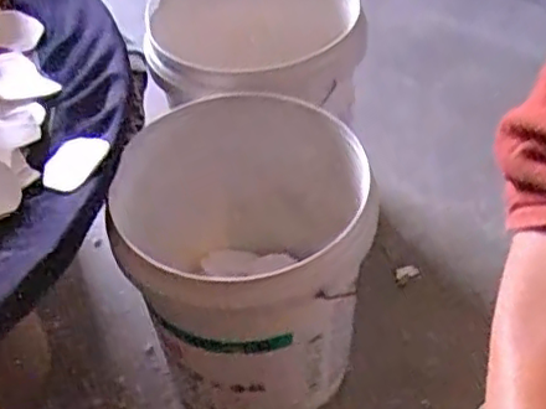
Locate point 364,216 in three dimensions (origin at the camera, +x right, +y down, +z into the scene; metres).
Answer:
(0.093, 0.012, 0.787)

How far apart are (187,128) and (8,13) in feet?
0.989

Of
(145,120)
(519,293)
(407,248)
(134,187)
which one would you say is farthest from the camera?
(407,248)

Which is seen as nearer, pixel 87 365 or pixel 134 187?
pixel 134 187

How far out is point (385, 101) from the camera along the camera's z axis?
1325 mm

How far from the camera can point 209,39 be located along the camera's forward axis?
1.100m

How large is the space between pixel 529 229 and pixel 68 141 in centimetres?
60.2

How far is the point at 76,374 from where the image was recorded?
40.95 inches

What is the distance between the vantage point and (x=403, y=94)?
134.5cm

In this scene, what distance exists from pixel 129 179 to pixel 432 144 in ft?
2.078

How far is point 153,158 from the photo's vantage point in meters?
0.868

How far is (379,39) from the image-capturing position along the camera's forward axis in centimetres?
136.5

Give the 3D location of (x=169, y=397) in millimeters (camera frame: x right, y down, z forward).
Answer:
(-142, 264, 1032)

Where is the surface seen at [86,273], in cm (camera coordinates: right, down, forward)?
(-28.7, 10.6, 116.2)

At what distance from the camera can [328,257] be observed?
0.757 meters

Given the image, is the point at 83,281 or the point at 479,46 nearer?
the point at 83,281

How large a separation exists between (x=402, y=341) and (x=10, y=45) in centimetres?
64.9

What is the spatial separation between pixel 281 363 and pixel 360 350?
198mm

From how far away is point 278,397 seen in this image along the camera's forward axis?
939 mm

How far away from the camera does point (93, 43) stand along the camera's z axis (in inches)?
35.31

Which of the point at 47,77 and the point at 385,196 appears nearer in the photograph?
the point at 47,77

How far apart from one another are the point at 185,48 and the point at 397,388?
55.9cm

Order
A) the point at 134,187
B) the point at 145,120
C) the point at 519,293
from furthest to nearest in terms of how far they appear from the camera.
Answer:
the point at 145,120 → the point at 134,187 → the point at 519,293
